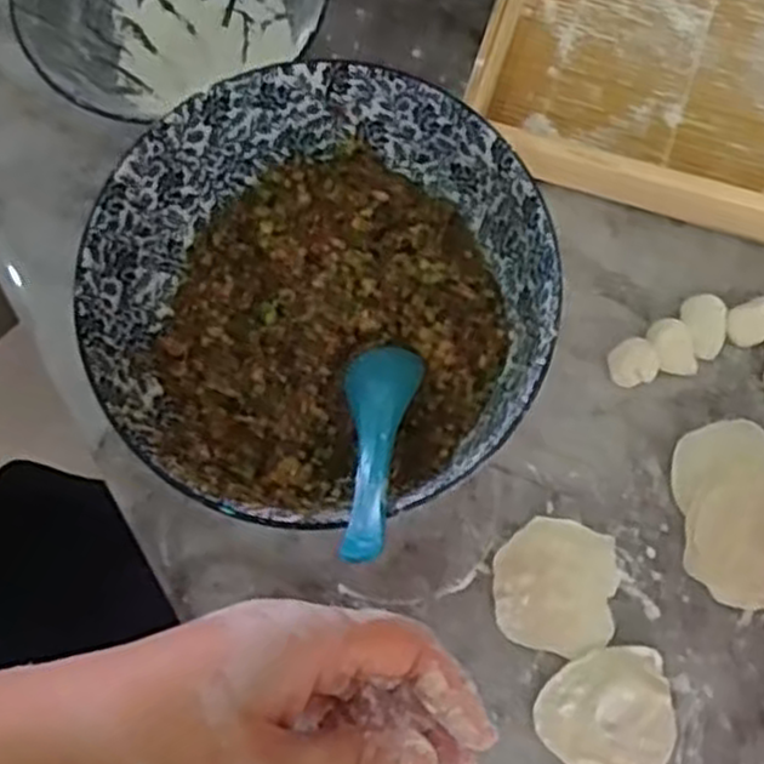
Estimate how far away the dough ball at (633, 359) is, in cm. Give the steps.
Edges: (606, 362), (659, 362)
Real size ≈ 2.9 cm
Apparent size = 659 - 606 = 53 px
Focal length ≈ 890 px
Distance = focal length · real size / apparent size = 890 · 2.9 / 53 = 48.7 cm
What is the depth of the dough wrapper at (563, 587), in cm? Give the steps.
Edges: (566, 519), (567, 659)
Real size ≈ 7.3 cm
Apparent size = √((567 - 566)² + (659 - 519)²) = 140 px
Distance = focal length · real size / apparent size = 890 · 7.3 / 140 = 46.4 cm
